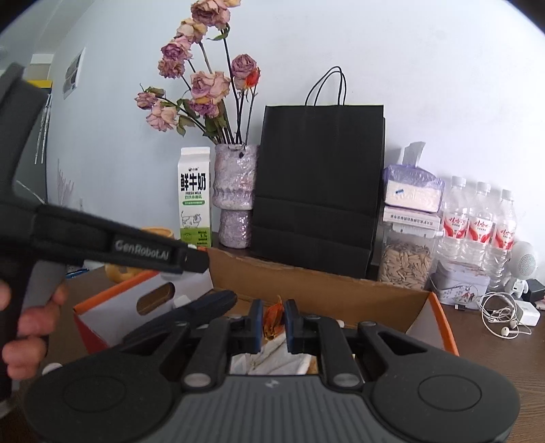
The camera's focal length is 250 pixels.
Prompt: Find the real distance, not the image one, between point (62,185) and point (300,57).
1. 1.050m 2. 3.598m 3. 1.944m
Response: 3

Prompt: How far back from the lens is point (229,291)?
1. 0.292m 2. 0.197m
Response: 1

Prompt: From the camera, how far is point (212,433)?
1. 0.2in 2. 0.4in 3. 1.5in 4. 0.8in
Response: 3

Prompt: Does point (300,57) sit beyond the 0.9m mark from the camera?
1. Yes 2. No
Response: 2

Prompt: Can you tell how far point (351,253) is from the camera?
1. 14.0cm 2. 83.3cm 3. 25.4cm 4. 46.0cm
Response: 4

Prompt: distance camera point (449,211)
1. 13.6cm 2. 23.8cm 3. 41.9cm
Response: 3

